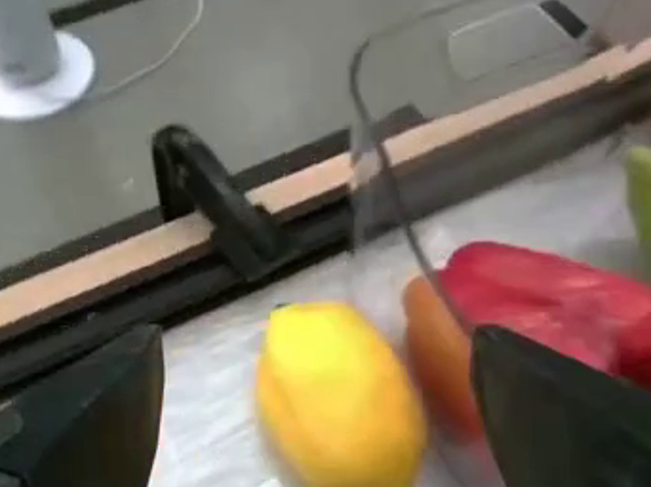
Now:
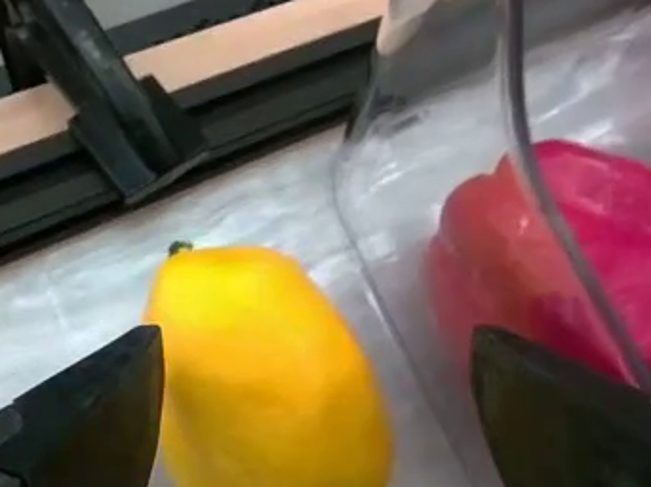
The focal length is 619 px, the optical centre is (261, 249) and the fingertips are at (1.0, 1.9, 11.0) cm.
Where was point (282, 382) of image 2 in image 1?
[345, 387]
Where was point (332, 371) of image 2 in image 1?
[377, 378]
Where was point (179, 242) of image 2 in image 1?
[281, 303]
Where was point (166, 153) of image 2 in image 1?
[272, 250]
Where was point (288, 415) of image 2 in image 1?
[349, 407]
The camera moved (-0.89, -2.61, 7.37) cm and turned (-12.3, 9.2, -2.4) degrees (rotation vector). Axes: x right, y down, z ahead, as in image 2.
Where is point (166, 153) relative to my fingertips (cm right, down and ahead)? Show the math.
Same point in image 1: (272, 250)
Lens distortion: small
Without the rotation = (272, 250) rotated by (12.3, -9.2, 2.4) degrees = (174, 112)
Disparity in y = 112 - 153 = -41 px
Pixels from centre = 112 - 249 = -137 px
Depth = (focal length × move down - pixels from centre × move ahead) / disparity = (619 × (-2.61) - (-137) × 7.37) / (-41) = (-1615.59 - (-1009.69)) / (-41) = -605.9 / (-41) = 14.8 cm
Right of the camera = (x - centre x) × depth / focal length = (166 - 261) × 14.8 / 619 = -2.3 cm
Down from the camera = (y - centre y) × depth / focal length = (153 - 249) × 14.8 / 619 = -2.3 cm
Offset = (right, down, depth) - fingertips = (-2.3, -2.3, 14.8) - (1.0, 1.9, 11.0) = (-3.3, -4.2, 3.8) cm
If I closed now, would that point be between the fingertips? no
